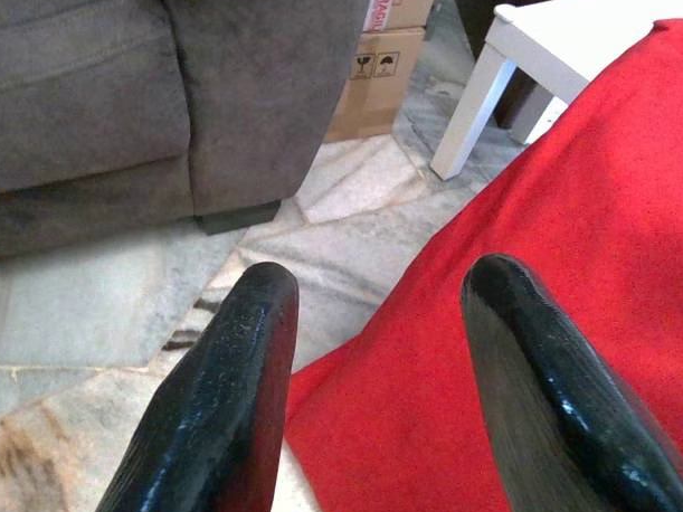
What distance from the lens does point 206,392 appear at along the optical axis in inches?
2.39

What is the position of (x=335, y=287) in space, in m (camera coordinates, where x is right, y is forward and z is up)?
(-0.009, 0.781, -0.056)

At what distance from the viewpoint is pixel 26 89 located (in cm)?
41.4

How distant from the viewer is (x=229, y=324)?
0.073m

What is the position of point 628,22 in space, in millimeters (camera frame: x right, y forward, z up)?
(506, 782, 411)

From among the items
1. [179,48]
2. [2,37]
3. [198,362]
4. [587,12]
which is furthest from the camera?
[587,12]

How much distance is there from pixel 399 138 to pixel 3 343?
82.5cm

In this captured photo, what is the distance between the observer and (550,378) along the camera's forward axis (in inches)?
2.43

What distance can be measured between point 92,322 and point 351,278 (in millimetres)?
412

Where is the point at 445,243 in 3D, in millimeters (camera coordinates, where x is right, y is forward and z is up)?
(101, 435, 12)

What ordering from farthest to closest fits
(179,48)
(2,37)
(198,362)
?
(179,48) → (2,37) → (198,362)

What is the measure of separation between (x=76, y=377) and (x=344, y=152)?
25.25 inches

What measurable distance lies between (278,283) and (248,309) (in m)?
0.013

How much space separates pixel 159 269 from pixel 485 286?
73.0 cm

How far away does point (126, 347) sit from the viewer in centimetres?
66.3

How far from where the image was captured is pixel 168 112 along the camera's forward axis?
50.2 centimetres

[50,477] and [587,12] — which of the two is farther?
[587,12]

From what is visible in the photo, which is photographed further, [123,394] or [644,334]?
[123,394]

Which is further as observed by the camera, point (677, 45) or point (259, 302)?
point (677, 45)

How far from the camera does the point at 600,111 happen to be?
1.137 feet

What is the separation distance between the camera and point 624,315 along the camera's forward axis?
0.314m

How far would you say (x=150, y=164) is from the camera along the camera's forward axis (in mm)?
573

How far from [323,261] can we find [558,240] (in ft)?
1.643
